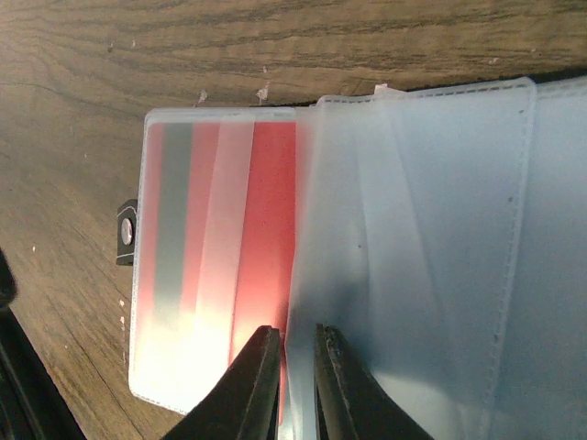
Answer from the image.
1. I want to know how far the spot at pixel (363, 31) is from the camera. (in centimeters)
It's 9.6 cm away.
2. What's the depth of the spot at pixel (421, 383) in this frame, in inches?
Approximately 2.9 in.
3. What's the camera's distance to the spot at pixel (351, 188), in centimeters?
It's about 8.5 cm away.
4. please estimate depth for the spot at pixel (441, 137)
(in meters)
About 0.073 m.
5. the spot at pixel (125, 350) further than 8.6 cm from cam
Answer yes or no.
Yes.
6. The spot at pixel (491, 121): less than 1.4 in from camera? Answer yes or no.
No.
